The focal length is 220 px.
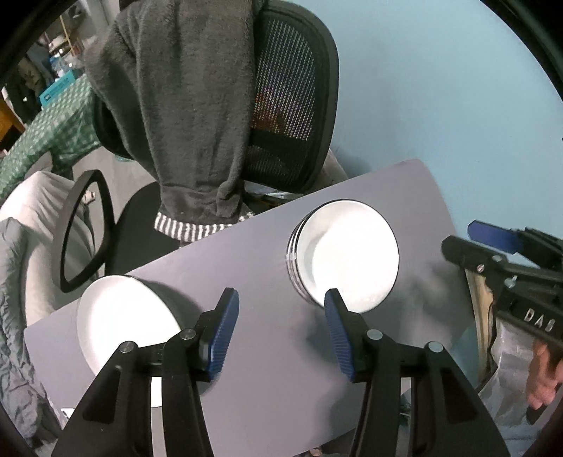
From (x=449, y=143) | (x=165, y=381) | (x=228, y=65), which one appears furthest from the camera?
(x=449, y=143)

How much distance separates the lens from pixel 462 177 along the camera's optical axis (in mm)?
266

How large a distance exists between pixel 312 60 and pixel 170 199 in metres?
0.376

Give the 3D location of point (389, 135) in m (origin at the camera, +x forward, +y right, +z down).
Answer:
(0.391, 0.237, -0.219)

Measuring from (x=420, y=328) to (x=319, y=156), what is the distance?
11.87 inches

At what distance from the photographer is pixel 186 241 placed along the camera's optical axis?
408mm

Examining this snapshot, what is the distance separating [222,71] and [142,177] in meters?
0.892

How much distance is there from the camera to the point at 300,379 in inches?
9.04

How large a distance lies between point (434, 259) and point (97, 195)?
131.0 centimetres

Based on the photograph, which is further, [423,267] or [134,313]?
[423,267]

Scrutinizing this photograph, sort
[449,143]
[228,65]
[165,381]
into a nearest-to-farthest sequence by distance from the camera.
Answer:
1. [165,381]
2. [228,65]
3. [449,143]

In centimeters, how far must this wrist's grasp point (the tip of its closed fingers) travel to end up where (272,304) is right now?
12.2

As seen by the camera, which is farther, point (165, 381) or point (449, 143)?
point (449, 143)

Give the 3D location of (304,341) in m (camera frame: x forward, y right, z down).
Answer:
(0.241, 0.029, 0.128)

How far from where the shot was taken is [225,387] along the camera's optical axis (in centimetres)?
21.2

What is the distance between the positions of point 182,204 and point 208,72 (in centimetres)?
28.6

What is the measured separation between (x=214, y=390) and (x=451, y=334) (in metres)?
0.402

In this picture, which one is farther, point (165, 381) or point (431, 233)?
point (431, 233)

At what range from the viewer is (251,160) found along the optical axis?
36.2 cm

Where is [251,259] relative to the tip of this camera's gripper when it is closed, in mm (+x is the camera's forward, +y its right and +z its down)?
(119, -34, -8)

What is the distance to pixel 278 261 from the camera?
255 mm

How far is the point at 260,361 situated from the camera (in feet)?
0.745

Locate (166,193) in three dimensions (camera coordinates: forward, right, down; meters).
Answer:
(0.411, -0.242, -0.092)

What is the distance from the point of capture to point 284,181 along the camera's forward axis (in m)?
0.365

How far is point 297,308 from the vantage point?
248 millimetres

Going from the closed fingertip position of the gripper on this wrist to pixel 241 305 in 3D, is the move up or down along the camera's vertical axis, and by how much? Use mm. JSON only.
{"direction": "down", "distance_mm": 44}

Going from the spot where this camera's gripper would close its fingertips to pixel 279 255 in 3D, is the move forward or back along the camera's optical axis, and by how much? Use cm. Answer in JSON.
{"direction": "forward", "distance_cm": 12.6}
